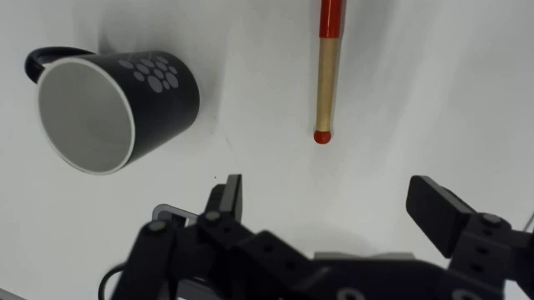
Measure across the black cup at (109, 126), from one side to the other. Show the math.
Physical size ≈ 8.4 cm
Edges: (108, 173), (113, 53)
Apparent size = √((113 - 108)² + (173 - 53)²) = 120 px
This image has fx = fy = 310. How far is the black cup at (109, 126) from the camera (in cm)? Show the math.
Depth = focal length · physical size / apparent size = 310 · 8.4 / 120 = 21.7 cm
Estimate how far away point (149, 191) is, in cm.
33.9
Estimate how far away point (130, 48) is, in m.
0.287
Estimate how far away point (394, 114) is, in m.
0.249
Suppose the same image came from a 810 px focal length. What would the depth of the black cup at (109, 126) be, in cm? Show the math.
Depth = focal length · physical size / apparent size = 810 · 8.4 / 120 = 56.7 cm
